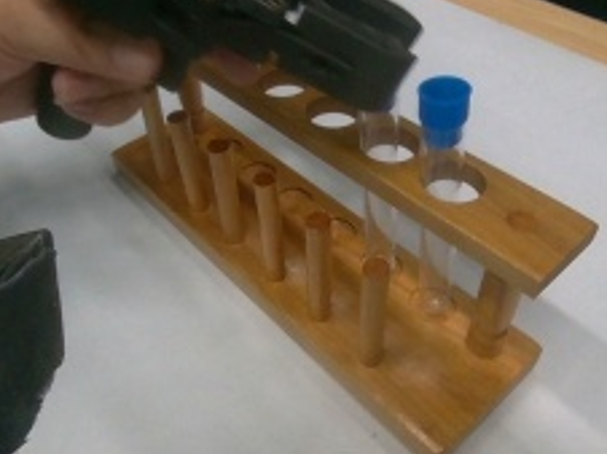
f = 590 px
<question>Is the blue cap near column 444, row 92 under 3 cm across?</question>
<answer>Yep</answer>
<question>The blue cap near column 444, row 92 is the goal: which vertical direction on screen gets the wooden rack near column 428, row 366 there?</question>
<answer>Up</answer>
